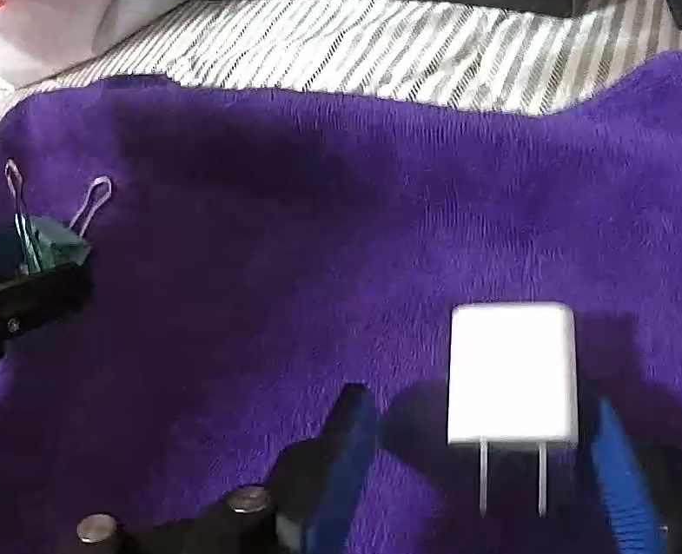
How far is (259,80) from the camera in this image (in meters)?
0.224

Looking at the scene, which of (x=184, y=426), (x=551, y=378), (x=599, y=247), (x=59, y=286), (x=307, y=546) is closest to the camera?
(x=307, y=546)

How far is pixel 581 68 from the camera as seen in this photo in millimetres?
170

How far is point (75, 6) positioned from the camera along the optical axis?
0.252 meters

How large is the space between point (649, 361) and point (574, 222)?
0.040 meters

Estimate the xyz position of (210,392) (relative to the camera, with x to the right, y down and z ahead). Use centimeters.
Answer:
(-4.0, 3.4, 15.5)

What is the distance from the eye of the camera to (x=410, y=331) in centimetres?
14.1

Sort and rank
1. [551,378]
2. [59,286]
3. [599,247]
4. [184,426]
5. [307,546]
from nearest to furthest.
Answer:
[307,546] → [551,378] → [599,247] → [184,426] → [59,286]

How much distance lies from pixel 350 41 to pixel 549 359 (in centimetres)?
17.0

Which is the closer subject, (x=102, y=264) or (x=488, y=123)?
(x=488, y=123)

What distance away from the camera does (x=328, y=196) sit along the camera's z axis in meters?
0.160

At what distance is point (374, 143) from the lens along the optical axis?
141 mm

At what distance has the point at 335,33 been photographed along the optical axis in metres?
0.221

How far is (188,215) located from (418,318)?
95mm

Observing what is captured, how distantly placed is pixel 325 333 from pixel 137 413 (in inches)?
2.76

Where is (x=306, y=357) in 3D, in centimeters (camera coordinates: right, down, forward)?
(-1.0, 2.2, 14.9)

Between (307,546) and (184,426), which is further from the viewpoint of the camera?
(184,426)

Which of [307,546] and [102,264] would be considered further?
[102,264]

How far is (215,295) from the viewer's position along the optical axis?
0.169 meters

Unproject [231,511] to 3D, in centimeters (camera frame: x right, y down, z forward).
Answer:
(-1.9, 3.6, 7.8)

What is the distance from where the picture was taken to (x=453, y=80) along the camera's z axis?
186 mm

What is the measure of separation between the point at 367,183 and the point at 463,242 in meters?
0.032

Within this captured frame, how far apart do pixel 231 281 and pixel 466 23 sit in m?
0.138
